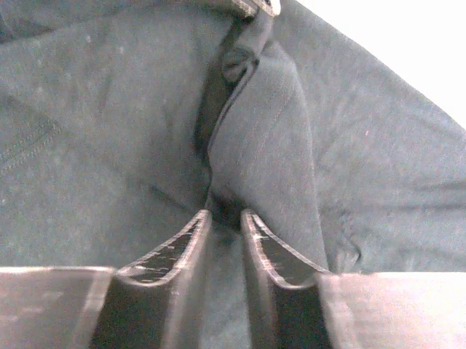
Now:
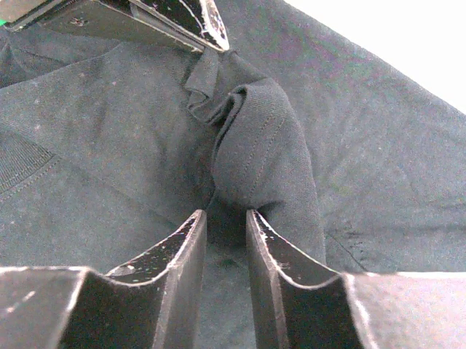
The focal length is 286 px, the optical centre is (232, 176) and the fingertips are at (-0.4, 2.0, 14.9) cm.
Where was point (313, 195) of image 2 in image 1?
[310, 174]
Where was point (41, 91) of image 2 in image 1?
[44, 51]
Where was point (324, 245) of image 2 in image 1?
[319, 224]
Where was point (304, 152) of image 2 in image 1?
[306, 131]
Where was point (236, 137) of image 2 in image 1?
[241, 110]
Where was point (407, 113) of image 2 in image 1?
[390, 101]
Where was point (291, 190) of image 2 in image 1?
[291, 166]
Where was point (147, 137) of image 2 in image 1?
[154, 109]
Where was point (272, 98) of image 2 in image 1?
[282, 71]
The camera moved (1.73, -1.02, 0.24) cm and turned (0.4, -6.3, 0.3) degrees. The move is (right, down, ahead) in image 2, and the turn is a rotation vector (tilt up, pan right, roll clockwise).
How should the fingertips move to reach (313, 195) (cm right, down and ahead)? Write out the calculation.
Match in image 1: (310, 174)
Lens distortion: small
Corrected for the turn = (310, 174) rotated by (-0.4, 6.3, -0.3) degrees = (345, 175)
Parallax in x = 345 - 313 = 32 px
Pixels from centre = 345 - 232 = 113 px
Depth = (focal length * move right - pixels from centre * move ahead) / parallax = (286 * 1.73 - 113 * 0.24) / 32 = (494.78 - 27.12) / 32 = 467.66 / 32 = 14.6 cm
Right of the camera = (x - centre x) * depth / focal length = (313 - 232) * 14.6 / 286 = 4.1 cm
Down from the camera = (y - centre y) * depth / focal length = (195 - 176) * 14.6 / 286 = 1.0 cm
From the fingertips = (right, down, depth) - fingertips = (4.1, 1.0, 14.6) - (-0.4, 2.0, 14.9) = (4.5, -1.0, -0.3) cm
Between the fingers? maybe
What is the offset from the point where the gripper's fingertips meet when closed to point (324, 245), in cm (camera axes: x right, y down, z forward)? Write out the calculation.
Match in image 1: (319, 224)
Lens distortion: small
Corrected for the turn = (319, 224) rotated by (-0.4, 6.3, -0.3) degrees = (355, 228)
Parallax in x = 355 - 324 = 31 px
Pixels from centre = 355 - 232 = 123 px
Depth = (focal length * move right - pixels from centre * move ahead) / parallax = (286 * 1.73 - 123 * 0.24) / 31 = (494.78 - 29.52) / 31 = 465.26 / 31 = 15.0 cm
Right of the camera = (x - centre x) * depth / focal length = (324 - 232) * 15.0 / 286 = 4.8 cm
Down from the camera = (y - centre y) * depth / focal length = (245 - 176) * 15.0 / 286 = 3.6 cm
From the fingertips = (right, down, depth) - fingertips = (4.8, 3.6, 15.0) - (-0.4, 2.0, 14.9) = (5.2, 1.6, 0.1) cm
Between the fingers? no
